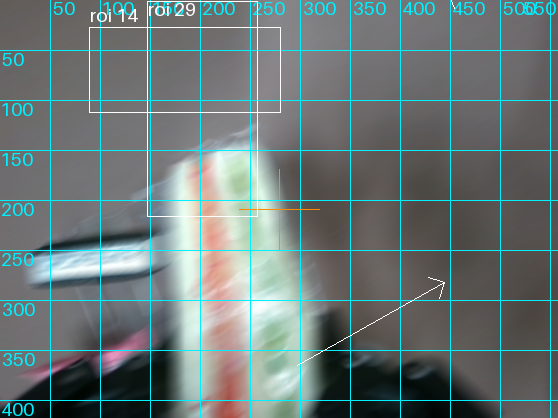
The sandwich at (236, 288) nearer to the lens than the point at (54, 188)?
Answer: yes
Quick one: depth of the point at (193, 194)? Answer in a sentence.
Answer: In this image, the depth of the point at (193, 194) is roughly 5.3 inches.
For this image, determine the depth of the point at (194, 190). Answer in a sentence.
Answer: The camera sees the point at (194, 190) at a depth of 5.4 inches.
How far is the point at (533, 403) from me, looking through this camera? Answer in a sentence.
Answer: The camera sees the point at (533, 403) at a depth of 13.7 inches.
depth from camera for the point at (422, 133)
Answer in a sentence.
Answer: From where the picture was taken, the point at (422, 133) is about 12.9 inches away.
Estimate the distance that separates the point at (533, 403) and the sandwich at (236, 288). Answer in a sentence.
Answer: From the point at (533, 403) to the sandwich at (236, 288) it is 15.8 inches.
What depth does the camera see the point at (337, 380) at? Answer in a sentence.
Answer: The estimated depth of the point at (337, 380) from the camera is 3.7 inches.
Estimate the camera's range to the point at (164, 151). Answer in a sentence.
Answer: The distance from the camera to the point at (164, 151) is 13.6 inches.
